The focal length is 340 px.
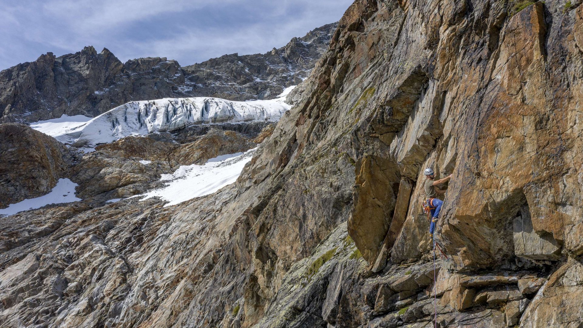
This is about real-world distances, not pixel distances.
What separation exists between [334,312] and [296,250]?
4738 millimetres

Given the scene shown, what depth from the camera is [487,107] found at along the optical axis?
23.6 ft

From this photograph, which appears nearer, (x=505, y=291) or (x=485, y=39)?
(x=505, y=291)

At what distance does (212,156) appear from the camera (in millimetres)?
68688

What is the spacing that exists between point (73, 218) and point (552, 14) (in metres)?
48.3

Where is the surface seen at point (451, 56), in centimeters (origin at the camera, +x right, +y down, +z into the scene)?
(433, -291, 919)

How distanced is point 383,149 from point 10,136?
66.4 m

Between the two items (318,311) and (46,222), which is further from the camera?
(46,222)

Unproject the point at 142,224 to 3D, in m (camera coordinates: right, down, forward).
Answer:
(-15.34, 6.21, 34.97)

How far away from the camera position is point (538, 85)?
6410mm

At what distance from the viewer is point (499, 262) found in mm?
7020

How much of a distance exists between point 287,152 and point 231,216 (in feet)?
20.5

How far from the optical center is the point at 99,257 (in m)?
30.0

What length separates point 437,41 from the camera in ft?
33.8

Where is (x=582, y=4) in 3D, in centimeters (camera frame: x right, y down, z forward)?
(511, -280, 596)

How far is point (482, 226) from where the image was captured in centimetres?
695

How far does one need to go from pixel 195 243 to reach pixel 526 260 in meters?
23.5

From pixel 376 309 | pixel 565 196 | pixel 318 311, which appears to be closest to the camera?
pixel 565 196

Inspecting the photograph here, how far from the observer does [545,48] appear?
6.48 metres

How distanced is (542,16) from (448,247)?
5104 mm

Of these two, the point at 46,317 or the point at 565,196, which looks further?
the point at 46,317

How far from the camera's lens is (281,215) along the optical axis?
1623 centimetres

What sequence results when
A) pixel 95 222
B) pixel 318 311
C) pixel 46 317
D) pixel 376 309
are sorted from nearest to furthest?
1. pixel 376 309
2. pixel 318 311
3. pixel 46 317
4. pixel 95 222
